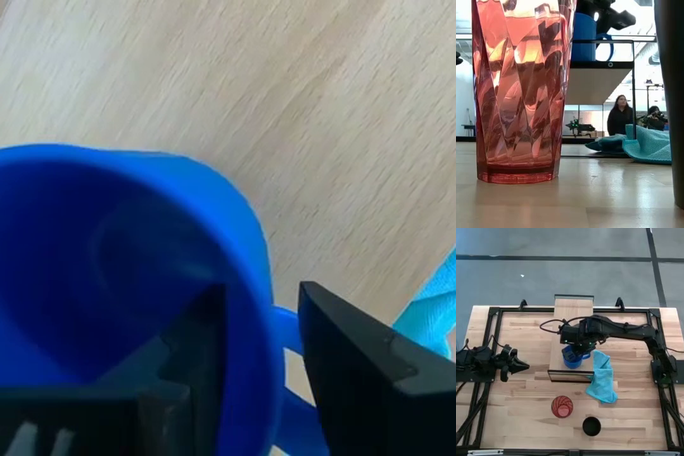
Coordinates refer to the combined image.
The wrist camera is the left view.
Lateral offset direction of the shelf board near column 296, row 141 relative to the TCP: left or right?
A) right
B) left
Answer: A
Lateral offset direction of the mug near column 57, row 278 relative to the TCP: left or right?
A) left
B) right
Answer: A
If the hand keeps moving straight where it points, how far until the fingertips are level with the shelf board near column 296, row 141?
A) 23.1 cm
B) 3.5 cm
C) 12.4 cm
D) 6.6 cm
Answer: D
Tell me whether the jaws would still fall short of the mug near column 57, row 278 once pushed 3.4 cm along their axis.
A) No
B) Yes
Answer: A
